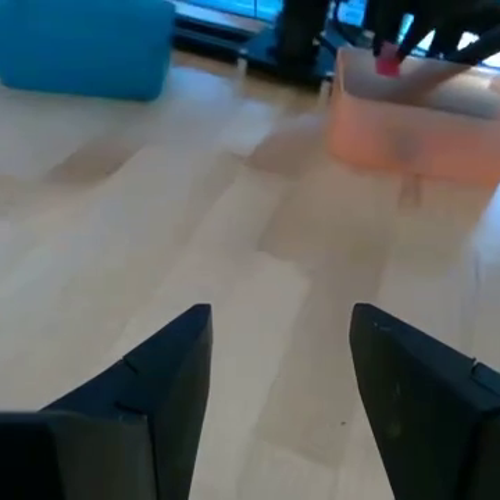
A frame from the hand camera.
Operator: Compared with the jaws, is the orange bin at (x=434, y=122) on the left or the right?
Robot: Right.
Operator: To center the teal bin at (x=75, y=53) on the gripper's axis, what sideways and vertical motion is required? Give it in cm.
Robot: Left: 17.7 cm and up: 9.2 cm.
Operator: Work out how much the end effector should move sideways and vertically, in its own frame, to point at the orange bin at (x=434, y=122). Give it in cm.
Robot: Right: 16.0 cm and up: 3.0 cm.
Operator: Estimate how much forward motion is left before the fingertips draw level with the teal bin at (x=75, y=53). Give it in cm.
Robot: 39.3 cm.
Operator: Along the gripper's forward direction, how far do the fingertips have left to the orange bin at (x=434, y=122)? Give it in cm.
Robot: 31.6 cm.
